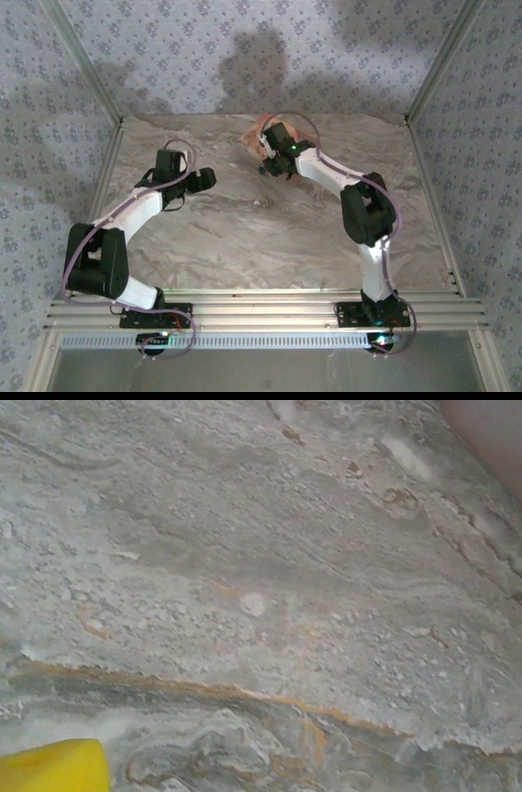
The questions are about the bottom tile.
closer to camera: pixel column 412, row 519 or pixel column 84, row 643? Pixel column 84, row 643
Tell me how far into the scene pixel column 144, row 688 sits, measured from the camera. 18.2 cm
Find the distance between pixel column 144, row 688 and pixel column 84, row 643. 2.7 cm
